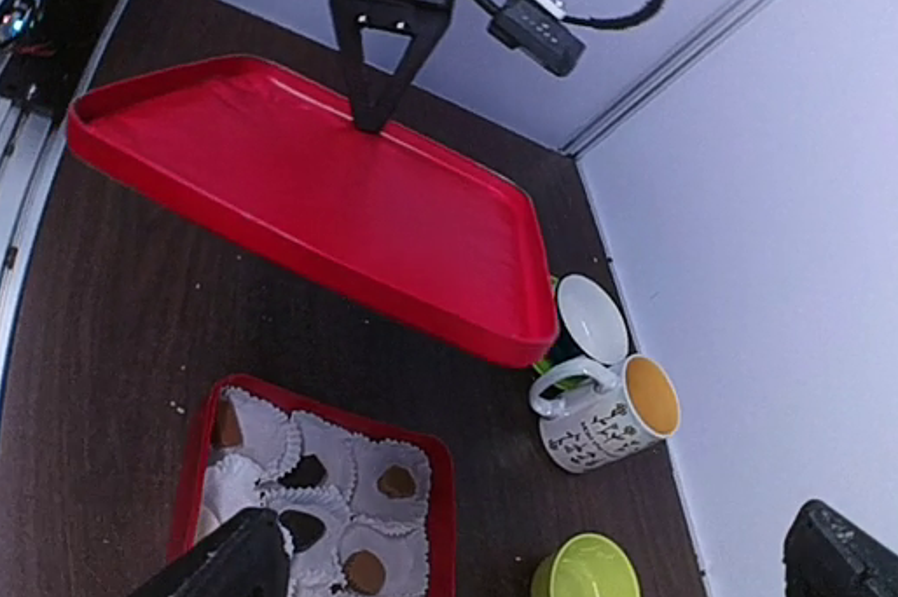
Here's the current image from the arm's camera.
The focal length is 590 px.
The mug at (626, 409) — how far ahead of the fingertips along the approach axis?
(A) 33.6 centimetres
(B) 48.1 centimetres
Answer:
A
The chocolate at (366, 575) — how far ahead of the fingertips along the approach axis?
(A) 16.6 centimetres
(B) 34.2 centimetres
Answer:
A
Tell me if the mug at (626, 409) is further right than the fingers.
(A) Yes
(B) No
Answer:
A
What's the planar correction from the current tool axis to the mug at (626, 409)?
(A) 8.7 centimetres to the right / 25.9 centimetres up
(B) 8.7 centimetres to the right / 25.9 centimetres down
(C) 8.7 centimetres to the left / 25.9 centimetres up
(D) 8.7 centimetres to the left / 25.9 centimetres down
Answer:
B
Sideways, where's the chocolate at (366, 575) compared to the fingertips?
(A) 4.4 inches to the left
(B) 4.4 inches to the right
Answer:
A
